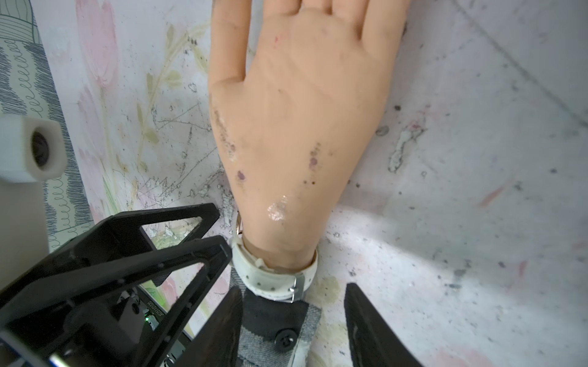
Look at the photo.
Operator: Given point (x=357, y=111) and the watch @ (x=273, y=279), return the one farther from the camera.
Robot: The watch @ (x=273, y=279) is the farther one.
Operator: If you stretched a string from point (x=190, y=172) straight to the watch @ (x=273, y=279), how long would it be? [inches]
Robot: Roughly 5.7 inches.
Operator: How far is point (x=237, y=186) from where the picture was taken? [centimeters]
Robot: 10.1 centimeters.
